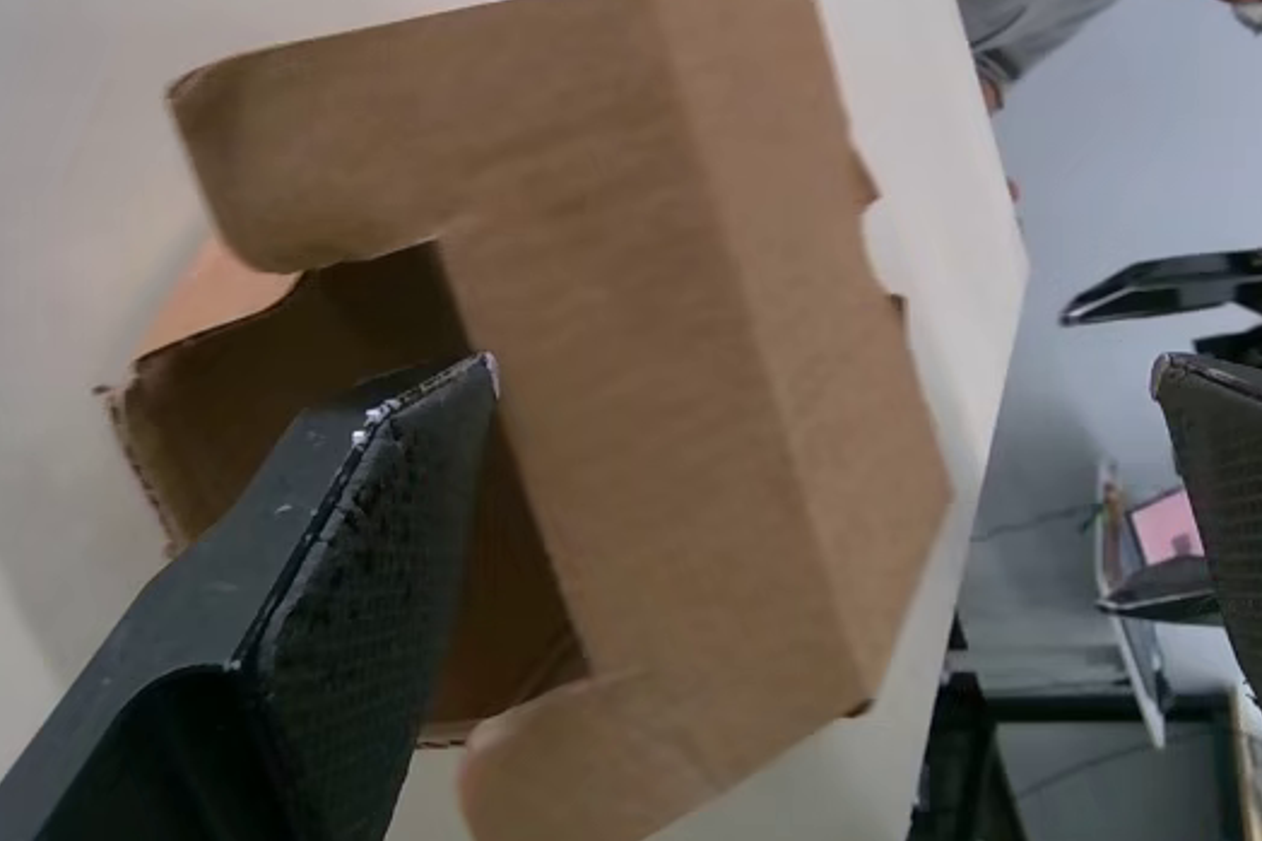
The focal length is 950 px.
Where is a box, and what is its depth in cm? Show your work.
Pixel: (600, 184)
Endpoints: (417, 19), (635, 839)
Size in pixels = √((635 - 417)² + (839 - 19)²) = 848 px
Actual size ≈ 9.5 cm
Depth = focal length · actual size / size in pixels = 950 · 9.5 / 848 = 10.6 cm
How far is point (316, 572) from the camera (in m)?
0.06
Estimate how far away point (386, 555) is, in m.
0.07
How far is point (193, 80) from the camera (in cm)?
9.3
